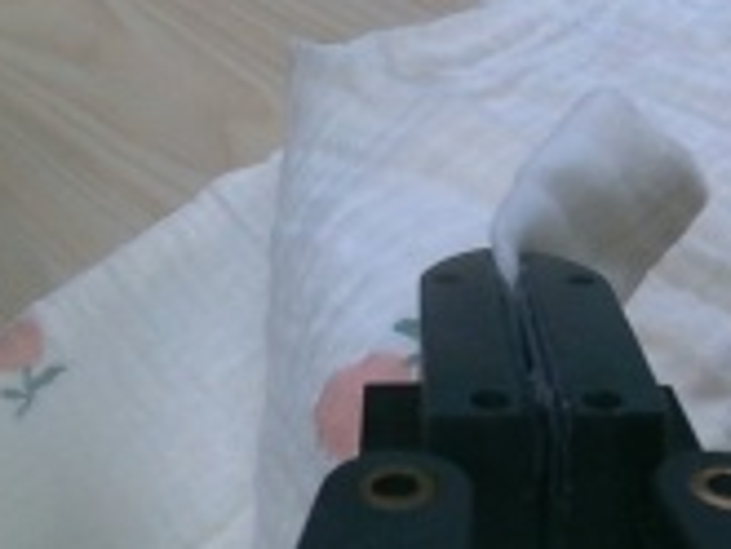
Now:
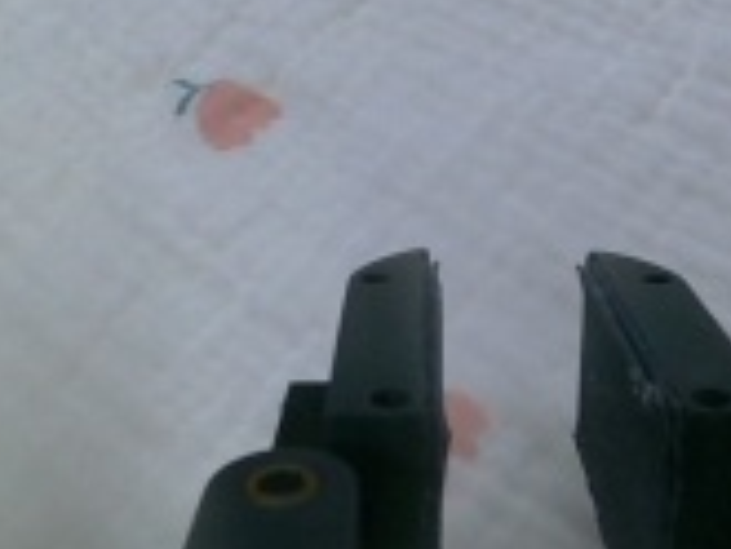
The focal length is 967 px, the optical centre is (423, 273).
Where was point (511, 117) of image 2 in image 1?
hidden
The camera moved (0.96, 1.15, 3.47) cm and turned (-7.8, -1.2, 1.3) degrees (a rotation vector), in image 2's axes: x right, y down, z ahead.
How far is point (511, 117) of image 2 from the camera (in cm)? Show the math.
In image 1: hidden, so can't triangulate
Depth by eye ~ 16.8 cm
